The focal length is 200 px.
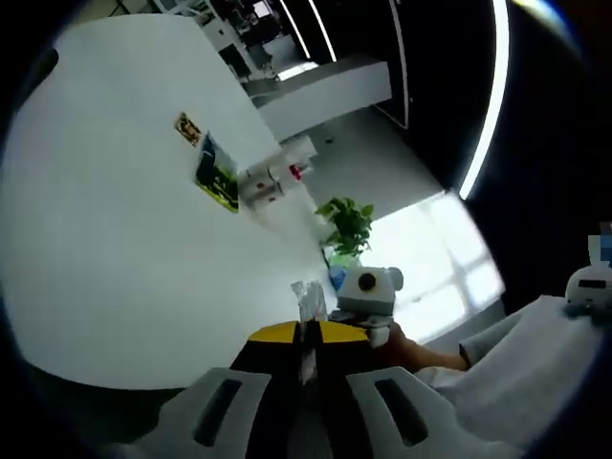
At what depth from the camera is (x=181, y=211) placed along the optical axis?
0.23 meters

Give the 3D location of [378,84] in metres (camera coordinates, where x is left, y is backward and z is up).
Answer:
(-1.079, -2.450, 2.279)

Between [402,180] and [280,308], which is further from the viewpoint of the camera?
[402,180]

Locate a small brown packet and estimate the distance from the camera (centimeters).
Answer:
(188, 127), 29.3 centimeters

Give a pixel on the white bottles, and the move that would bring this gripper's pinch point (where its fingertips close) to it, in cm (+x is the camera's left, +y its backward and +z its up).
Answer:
(273, 177), offset (7.3, -28.2, 15.9)

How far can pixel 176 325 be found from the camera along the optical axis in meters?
0.15

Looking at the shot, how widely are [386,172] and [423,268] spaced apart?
150.4cm

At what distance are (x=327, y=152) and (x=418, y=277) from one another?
7.868 feet

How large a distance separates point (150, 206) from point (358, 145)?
3.44m

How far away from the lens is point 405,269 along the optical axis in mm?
2221

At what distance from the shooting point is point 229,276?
276 mm

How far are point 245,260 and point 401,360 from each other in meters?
0.30

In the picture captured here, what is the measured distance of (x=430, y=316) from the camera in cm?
190.6

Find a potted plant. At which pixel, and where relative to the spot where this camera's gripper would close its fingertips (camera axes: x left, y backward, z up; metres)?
(349, 225), offset (-0.232, -1.023, 0.077)

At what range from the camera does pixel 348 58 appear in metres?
2.36

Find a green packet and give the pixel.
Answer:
(217, 177)

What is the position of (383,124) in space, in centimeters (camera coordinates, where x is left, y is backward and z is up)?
(-138.3, -322.7, 195.1)

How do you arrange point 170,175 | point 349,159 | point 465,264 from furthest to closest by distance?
point 349,159
point 465,264
point 170,175

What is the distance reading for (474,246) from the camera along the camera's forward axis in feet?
6.54

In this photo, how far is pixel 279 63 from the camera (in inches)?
155.84

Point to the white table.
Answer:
[115, 239]

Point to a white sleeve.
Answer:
[535, 359]

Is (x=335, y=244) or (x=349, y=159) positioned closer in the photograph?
(x=335, y=244)
